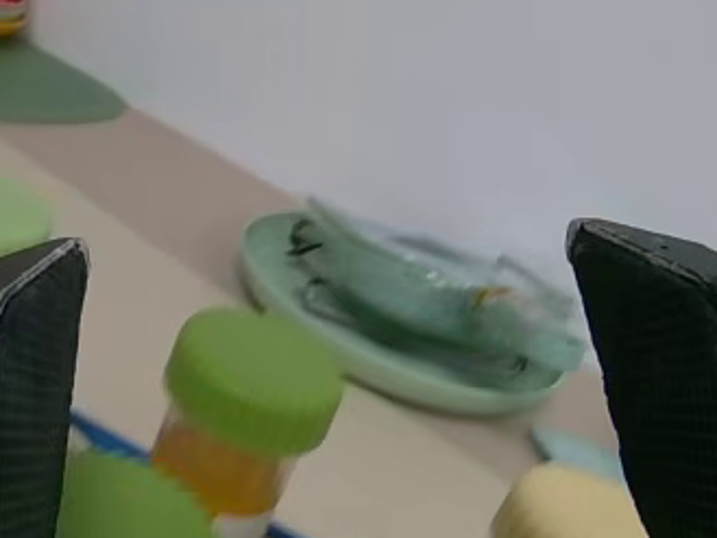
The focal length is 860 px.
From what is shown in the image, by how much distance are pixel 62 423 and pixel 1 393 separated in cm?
2.1

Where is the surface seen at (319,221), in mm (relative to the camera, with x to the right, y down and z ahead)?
(-22, -27, 478)

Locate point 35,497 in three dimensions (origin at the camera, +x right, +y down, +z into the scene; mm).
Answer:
(-30, 21, 78)

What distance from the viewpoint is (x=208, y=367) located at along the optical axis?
0.156m

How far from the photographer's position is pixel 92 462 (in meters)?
0.112

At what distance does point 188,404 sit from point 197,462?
0.037ft

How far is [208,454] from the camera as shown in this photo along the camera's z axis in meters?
0.158

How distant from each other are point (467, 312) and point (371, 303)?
48 millimetres

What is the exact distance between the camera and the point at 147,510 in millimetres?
109

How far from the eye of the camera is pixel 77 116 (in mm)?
629

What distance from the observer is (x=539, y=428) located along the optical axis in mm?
452

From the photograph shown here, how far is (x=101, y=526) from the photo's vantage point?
0.103 metres

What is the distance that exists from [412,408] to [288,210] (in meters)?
0.229

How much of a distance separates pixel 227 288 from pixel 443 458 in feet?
0.475

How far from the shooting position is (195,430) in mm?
158

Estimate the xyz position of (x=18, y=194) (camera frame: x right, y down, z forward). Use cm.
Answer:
(-7.3, -1.6, 18.0)

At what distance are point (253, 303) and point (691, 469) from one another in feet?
1.271

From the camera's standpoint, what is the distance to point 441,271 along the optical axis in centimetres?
44.0
